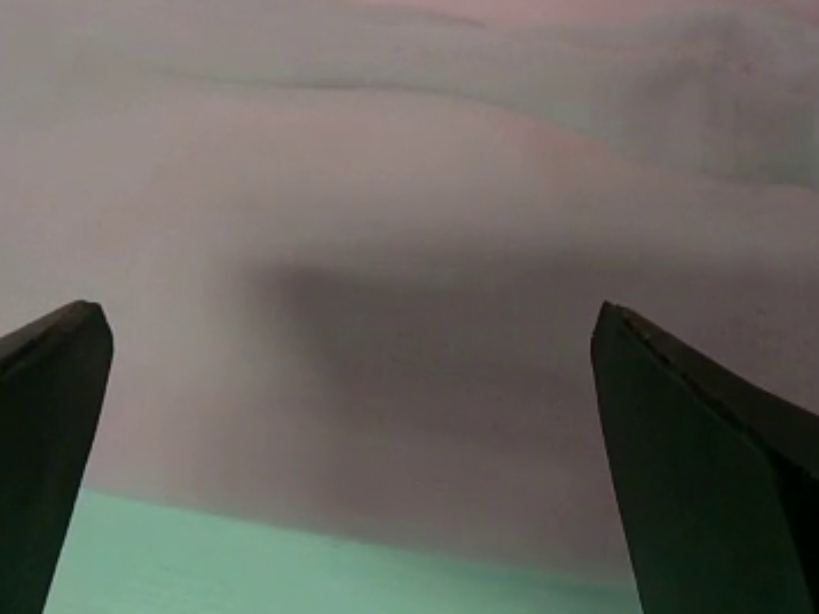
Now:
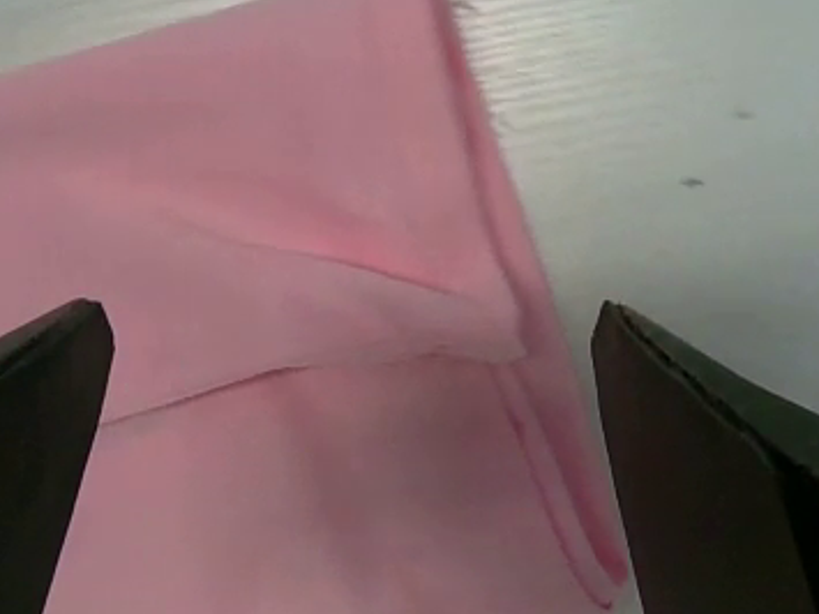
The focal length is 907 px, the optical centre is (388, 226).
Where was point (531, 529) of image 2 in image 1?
out of view
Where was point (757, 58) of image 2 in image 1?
out of view
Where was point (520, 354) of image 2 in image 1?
hidden
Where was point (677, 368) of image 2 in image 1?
on the gripper
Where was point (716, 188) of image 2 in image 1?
out of view
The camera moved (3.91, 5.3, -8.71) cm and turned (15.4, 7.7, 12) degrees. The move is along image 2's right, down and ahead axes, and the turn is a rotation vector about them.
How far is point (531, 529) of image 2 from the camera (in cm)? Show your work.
Same point in image 1: out of view, so can't triangulate
Estimated depth ≈ 25.3 cm
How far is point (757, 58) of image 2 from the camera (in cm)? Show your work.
Same point in image 1: out of view, so can't triangulate
Estimated depth ≈ 23.5 cm
